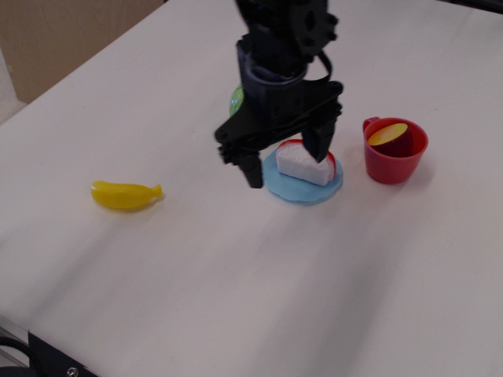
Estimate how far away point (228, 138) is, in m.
0.33
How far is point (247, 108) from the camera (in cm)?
34.3
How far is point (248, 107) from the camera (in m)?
0.34
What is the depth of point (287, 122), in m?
0.33
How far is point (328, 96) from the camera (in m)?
0.34
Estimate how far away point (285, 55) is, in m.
0.28
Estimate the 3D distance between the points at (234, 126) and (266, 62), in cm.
5.8
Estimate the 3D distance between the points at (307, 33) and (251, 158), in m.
0.11
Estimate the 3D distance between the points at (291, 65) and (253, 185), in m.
0.12
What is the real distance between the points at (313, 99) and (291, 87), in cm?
3.8
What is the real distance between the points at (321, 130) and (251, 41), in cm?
9.9
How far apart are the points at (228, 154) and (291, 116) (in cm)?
5.3
